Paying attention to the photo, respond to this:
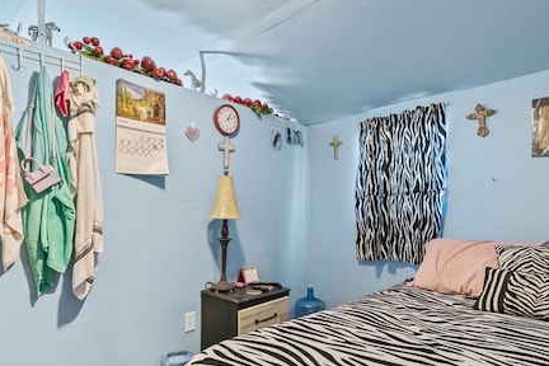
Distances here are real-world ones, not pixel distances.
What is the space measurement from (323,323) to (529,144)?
1891mm

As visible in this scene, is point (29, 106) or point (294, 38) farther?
point (294, 38)

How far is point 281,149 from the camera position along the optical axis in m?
3.09

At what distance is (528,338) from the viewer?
1228 mm

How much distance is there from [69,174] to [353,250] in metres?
2.25

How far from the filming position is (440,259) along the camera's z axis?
2.08 meters

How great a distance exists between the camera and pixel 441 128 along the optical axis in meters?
2.55

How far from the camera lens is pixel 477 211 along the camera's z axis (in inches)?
93.7

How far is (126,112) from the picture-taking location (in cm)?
208

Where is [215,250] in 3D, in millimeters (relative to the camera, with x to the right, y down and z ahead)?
(-436, 514, 2471)

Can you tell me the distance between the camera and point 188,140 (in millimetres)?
2373

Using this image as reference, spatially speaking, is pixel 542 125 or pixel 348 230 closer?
pixel 542 125

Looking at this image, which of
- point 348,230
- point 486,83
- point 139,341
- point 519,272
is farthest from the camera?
point 348,230

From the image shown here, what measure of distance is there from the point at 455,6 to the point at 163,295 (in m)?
2.31

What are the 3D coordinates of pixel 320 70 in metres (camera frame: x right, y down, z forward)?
(0.32, -0.76, 2.42)

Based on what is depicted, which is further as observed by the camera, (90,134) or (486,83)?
(486,83)

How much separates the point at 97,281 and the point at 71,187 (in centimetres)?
55

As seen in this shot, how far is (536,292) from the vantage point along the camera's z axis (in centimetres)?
152

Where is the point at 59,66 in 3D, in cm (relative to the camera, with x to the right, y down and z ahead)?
(-112, -59, 185)

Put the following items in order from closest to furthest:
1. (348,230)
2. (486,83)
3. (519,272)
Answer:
(519,272), (486,83), (348,230)

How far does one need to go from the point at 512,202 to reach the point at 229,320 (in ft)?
6.72

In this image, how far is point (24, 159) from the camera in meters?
1.64

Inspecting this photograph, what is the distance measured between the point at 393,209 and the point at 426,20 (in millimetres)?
1373
